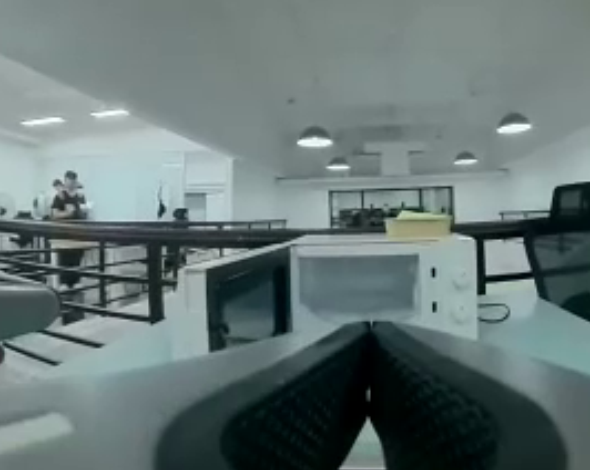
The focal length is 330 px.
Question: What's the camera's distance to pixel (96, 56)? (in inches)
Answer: 113.3in.

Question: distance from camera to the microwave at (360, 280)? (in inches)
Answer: 42.9in.

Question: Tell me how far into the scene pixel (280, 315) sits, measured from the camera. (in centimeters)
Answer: 77.9cm.

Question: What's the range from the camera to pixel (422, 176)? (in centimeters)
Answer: 665.3cm.

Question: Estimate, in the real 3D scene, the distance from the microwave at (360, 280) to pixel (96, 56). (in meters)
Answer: 3.359m.

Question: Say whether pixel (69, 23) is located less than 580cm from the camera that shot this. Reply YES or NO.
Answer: YES.

